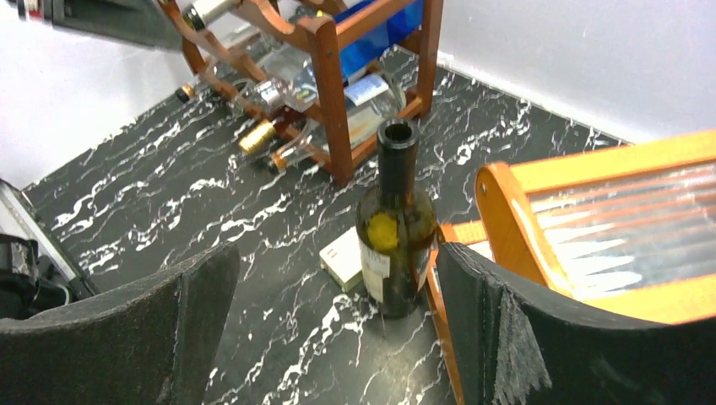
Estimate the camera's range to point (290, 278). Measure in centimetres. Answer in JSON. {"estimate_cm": 50.7}
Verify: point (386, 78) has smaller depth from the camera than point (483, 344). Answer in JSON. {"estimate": false}
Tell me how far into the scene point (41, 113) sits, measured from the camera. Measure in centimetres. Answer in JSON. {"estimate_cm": 64.0}
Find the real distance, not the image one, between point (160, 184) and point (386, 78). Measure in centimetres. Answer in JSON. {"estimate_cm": 42.3}
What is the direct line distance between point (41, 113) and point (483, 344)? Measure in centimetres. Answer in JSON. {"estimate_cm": 82.7}
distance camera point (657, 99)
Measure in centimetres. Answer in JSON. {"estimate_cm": 55.6}
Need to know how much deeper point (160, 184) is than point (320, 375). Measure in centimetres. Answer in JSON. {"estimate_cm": 18.7}
